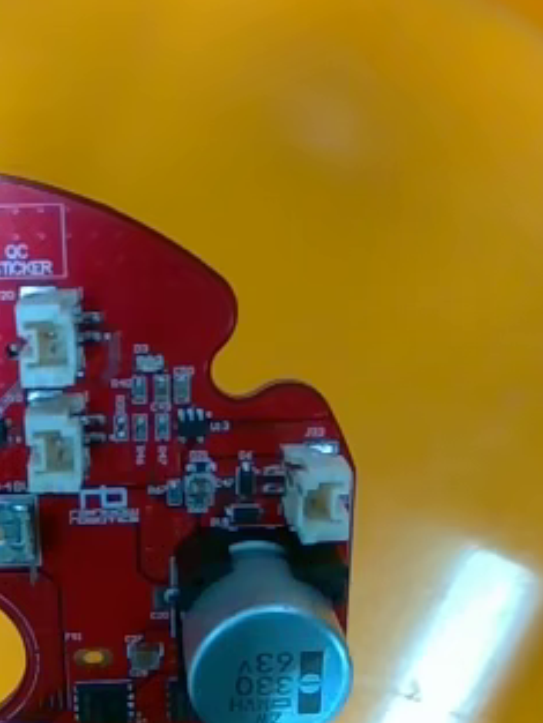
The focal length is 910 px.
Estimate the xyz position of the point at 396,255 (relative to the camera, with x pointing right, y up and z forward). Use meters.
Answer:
(0.026, 0.023, 0.204)

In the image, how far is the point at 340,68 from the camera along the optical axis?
195 millimetres

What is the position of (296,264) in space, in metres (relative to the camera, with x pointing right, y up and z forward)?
(0.005, 0.020, 0.198)

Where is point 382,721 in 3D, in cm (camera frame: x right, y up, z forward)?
(2.7, -8.7, 22.0)

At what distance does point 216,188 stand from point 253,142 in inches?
0.48

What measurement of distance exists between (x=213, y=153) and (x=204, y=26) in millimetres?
25

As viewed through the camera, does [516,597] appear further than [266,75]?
Yes

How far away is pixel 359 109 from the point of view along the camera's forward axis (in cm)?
19.7

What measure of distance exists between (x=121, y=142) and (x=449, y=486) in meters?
0.107

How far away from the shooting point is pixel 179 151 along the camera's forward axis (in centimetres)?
18.8

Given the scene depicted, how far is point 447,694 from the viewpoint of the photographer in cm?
22.4

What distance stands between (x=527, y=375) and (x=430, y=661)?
0.072 m

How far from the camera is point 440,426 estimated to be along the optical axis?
0.213m

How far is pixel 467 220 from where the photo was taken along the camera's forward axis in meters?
0.208

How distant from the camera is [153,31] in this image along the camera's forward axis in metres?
0.183

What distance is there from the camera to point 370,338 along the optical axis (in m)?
0.205

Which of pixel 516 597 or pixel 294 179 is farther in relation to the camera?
pixel 516 597

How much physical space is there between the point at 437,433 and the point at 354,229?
5.0 centimetres

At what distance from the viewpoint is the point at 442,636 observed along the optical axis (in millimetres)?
221

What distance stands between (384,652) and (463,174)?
0.364ft
